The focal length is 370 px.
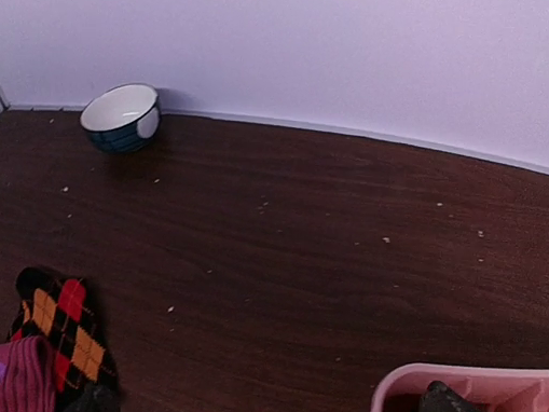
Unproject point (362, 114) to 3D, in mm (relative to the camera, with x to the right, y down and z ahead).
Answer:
(119, -122, 471)

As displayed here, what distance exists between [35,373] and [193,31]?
0.443 meters

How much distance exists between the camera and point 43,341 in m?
0.278

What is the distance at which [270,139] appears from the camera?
0.477 meters

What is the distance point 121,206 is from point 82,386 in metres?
0.219

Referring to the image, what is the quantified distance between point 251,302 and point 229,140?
23.7 cm

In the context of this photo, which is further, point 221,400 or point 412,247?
point 412,247

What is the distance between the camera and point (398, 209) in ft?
1.278

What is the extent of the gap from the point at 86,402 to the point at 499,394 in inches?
10.40

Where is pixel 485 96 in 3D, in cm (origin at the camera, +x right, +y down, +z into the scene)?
(26.5, -13.7, 39.2)

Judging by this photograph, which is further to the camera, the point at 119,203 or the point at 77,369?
the point at 119,203

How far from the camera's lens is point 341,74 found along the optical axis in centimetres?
43.8

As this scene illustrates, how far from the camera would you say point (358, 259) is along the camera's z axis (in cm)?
35.2

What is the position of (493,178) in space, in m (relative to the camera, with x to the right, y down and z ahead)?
(0.282, -0.037, 0.413)

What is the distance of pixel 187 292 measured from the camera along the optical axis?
0.337 meters

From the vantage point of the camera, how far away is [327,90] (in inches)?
18.17

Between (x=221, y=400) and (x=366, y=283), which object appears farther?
(x=366, y=283)

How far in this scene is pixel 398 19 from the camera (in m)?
0.363

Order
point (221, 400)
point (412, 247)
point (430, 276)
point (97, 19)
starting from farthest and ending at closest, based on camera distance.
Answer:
point (97, 19), point (412, 247), point (430, 276), point (221, 400)

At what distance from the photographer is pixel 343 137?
472 millimetres

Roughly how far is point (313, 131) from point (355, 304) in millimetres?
252

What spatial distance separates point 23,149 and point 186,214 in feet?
1.200

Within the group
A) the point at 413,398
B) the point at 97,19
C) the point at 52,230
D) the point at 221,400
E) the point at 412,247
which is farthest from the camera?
the point at 97,19
